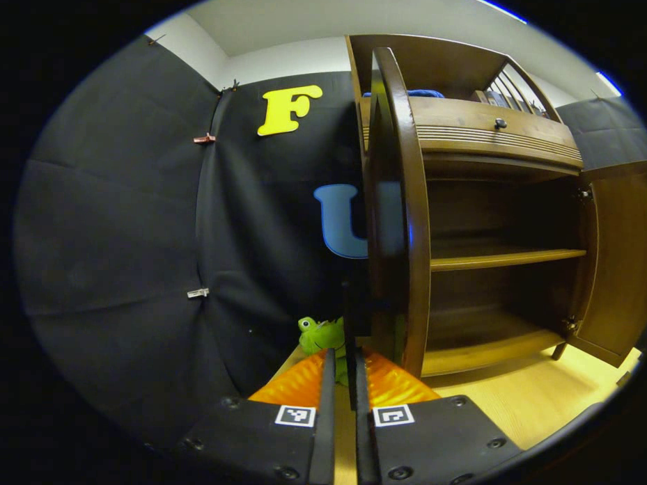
Q1. farther from camera: pixel 220,374 than pixel 487,128? Write 1 for yes and 0 for no.
A1. 1

Q2. Please report the distance between the lens and pixel 177,157. Measure in centimetres. Roughly is fine. Write numbers in words.
A2. sixty-eight centimetres

Q3. How far back from the lens is pixel 229,256, in centimetres? Roughly is fine. Write numbers in words.
A3. eighty-eight centimetres

Q4. distance camera pixel 210,344
Measure in centimetres. Roughly is fine. Write numbers in words.
A4. eighty centimetres

